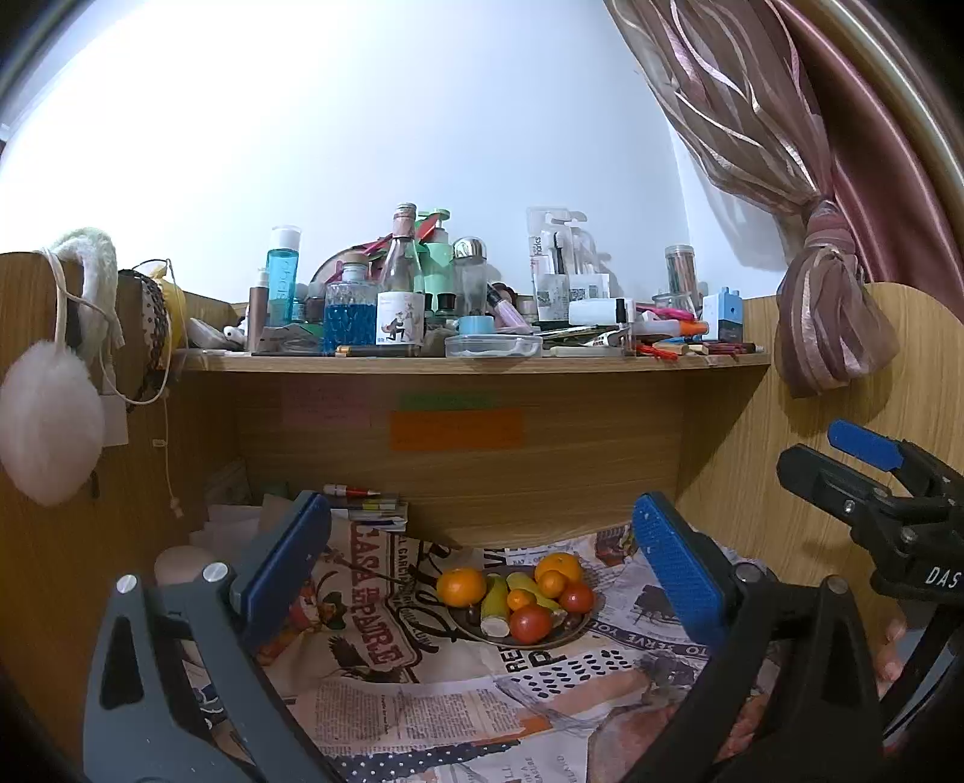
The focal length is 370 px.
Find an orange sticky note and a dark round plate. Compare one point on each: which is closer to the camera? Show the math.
Orange sticky note: at (413, 430), depth ≈ 54.6 cm
Dark round plate: at (460, 615), depth ≈ 39.4 cm
Compare the depths: 39.4 < 54.6
Closer: dark round plate
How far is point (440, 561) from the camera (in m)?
0.502
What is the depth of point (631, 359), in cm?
35.9
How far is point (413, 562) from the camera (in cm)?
45.4
